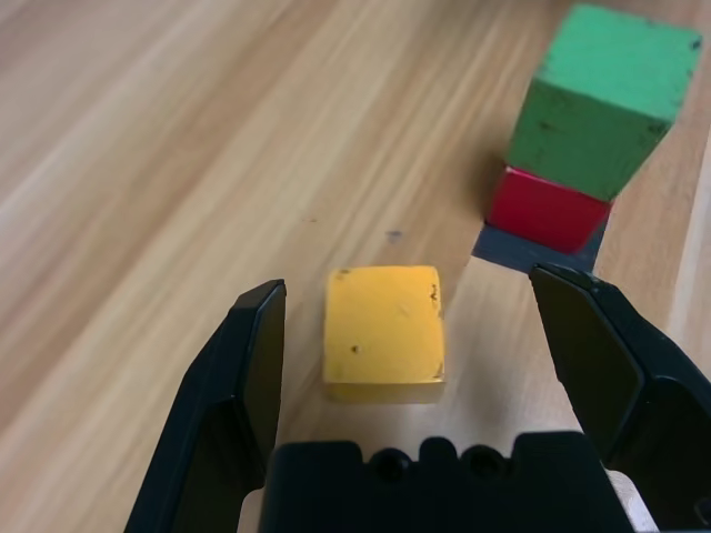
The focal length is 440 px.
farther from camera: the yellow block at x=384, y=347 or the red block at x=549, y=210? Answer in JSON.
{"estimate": "red block"}

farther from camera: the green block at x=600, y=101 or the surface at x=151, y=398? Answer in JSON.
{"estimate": "surface at x=151, y=398"}

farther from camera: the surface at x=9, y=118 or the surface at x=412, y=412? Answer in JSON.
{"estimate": "surface at x=9, y=118"}

